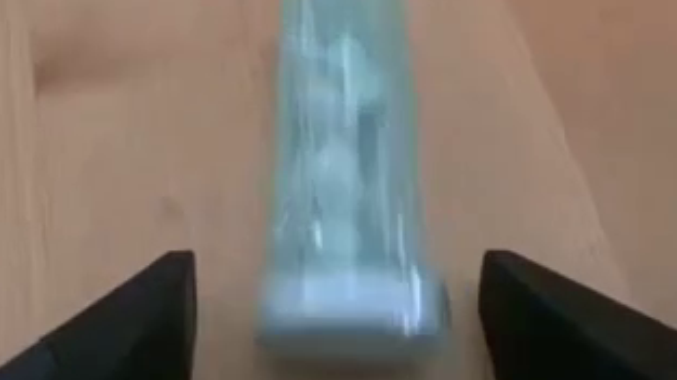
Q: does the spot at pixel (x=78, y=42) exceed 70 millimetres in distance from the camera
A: Yep
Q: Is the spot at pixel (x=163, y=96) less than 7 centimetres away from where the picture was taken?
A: Nope
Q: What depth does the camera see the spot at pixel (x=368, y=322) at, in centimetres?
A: Roughly 9.6 centimetres
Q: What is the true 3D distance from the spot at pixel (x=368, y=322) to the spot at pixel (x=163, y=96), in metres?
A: Roughly 0.064 metres
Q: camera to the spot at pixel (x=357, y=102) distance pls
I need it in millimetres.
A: Roughly 119 millimetres
